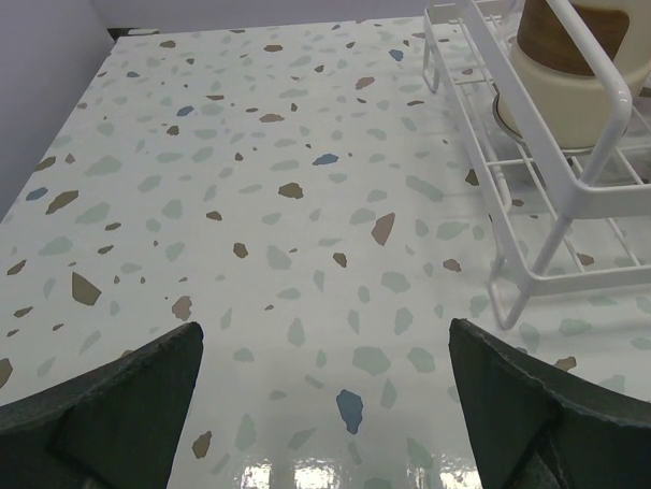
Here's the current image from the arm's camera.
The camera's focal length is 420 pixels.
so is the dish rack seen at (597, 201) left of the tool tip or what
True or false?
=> false
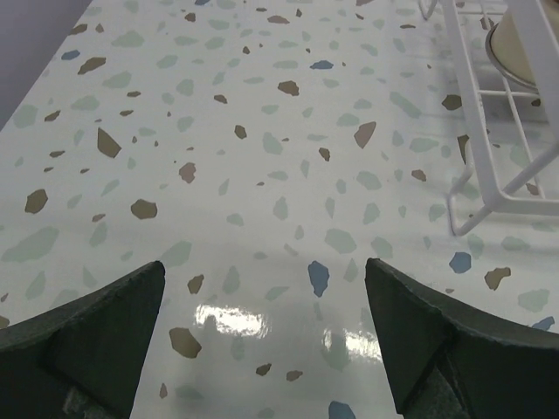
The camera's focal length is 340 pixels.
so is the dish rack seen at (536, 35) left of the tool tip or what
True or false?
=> false
